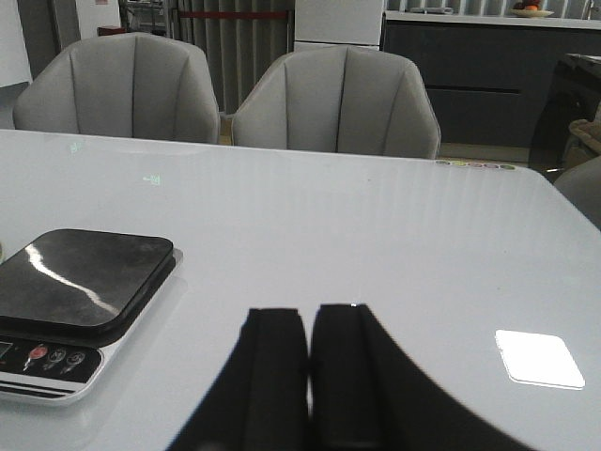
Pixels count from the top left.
distance from camera to point (x=382, y=435): 74 millimetres
point (x=462, y=219) z distance from camera: 627 millimetres
dist point (x=462, y=219) to point (x=324, y=96): 602 millimetres
camera depth of point (x=189, y=116): 1098 millimetres
sensor-to-point (x=324, y=96) distance: 1128 millimetres
point (x=309, y=83) observed depth: 1121 millimetres
range to point (x=100, y=102): 1158 millimetres
